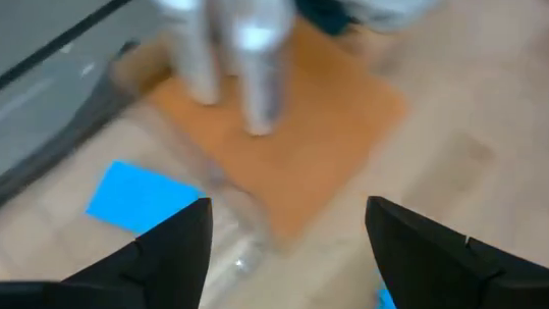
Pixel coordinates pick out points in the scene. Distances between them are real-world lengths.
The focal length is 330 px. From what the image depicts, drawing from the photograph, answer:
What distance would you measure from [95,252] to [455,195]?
1.256 feet

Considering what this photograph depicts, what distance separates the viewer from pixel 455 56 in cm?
43.5

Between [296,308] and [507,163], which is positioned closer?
[296,308]

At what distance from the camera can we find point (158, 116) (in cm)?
38.5

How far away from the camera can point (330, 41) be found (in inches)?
14.29

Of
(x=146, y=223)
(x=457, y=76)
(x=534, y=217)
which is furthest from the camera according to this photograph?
(x=457, y=76)

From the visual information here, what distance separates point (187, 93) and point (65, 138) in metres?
0.150

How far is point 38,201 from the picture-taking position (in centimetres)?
34.2

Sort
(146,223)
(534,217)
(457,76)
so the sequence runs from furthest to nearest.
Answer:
(457,76), (534,217), (146,223)

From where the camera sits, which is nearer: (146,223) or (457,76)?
(146,223)

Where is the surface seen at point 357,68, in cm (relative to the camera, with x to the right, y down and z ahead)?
(8.6, -9.0, 35.1)

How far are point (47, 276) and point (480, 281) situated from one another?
379 mm

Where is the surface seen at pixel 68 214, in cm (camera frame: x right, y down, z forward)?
(-21.9, 6.4, 33.9)

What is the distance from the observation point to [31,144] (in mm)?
364

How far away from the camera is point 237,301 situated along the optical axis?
316 millimetres

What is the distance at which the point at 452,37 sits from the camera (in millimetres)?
447

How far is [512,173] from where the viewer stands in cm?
37.5

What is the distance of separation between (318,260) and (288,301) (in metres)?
0.048

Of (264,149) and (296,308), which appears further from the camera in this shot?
(264,149)

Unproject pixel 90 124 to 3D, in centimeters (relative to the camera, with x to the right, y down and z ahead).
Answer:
(-21.5, -3.4, 37.1)

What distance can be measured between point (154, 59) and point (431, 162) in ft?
1.104

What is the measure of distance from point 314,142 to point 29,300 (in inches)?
14.02

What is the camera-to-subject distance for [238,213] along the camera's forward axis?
1.134ft
